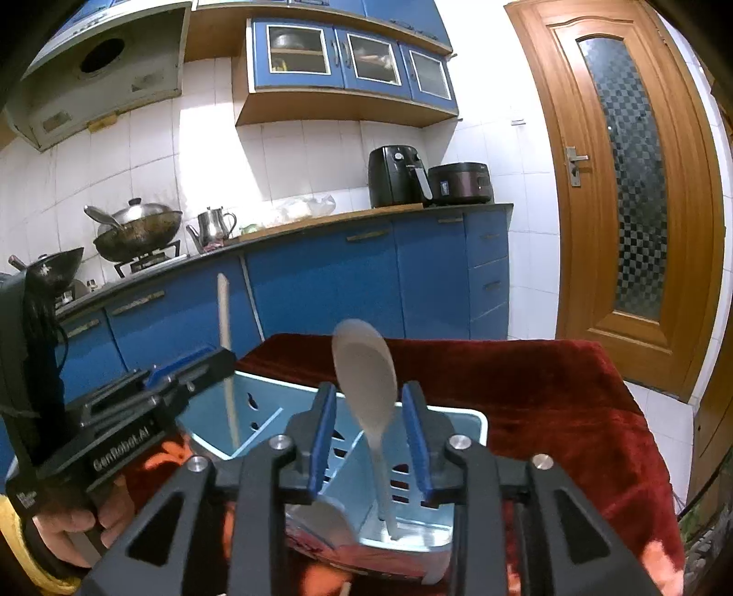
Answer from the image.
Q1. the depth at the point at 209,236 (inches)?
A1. 34.9 in.

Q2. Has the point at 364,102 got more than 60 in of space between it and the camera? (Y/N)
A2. N.

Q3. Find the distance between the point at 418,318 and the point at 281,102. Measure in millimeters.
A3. The distance is about 987 mm.

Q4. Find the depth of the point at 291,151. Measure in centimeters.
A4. I'd estimate 106.0 cm.

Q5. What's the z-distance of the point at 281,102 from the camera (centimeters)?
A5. Somewhere near 79.8 cm.

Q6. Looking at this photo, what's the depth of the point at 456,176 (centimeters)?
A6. The point at 456,176 sits about 112.5 cm away.

